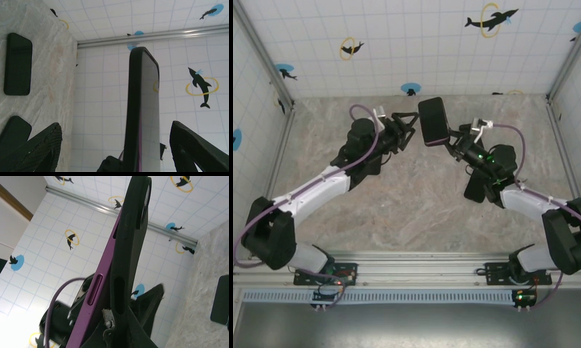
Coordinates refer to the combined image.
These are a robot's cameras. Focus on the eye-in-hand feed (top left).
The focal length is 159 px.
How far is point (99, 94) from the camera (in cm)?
76.0
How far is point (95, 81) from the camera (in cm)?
78.1
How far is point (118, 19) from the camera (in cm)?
66.2
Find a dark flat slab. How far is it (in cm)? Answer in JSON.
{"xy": [18, 64], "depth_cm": 38.6}
